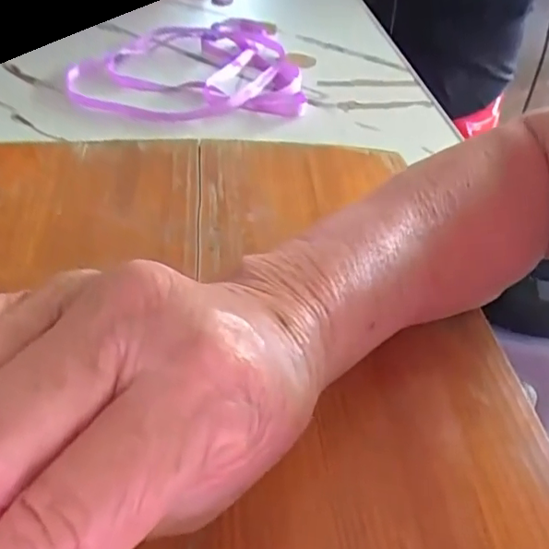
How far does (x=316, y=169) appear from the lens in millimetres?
359

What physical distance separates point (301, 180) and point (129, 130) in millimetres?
209

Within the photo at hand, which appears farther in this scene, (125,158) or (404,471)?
(125,158)

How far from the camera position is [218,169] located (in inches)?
13.71

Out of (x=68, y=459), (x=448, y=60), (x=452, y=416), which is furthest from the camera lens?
(x=448, y=60)

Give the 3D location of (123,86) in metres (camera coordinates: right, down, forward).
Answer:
(-0.139, -0.172, 0.516)

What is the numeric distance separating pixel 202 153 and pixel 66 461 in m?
0.283

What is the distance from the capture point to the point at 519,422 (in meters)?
0.240

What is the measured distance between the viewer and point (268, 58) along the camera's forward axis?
589mm

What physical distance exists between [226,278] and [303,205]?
8.0 centimetres

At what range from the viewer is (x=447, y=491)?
0.688 feet

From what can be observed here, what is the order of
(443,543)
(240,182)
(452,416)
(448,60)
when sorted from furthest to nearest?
1. (448,60)
2. (240,182)
3. (452,416)
4. (443,543)

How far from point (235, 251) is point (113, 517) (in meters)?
0.204

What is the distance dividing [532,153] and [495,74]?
76.1cm

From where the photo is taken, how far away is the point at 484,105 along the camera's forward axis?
1035 millimetres

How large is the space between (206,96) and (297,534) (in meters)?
0.420

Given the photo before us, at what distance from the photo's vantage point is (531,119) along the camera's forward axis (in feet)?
0.916

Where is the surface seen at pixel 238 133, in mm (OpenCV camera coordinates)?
(-32, -125, 502)

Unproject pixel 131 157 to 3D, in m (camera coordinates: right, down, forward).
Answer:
(-0.091, -0.075, 0.360)

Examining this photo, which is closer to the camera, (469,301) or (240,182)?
(469,301)

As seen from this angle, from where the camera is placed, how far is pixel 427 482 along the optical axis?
210 millimetres

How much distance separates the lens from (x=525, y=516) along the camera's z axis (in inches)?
8.19

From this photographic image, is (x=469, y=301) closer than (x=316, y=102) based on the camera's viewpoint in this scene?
Yes
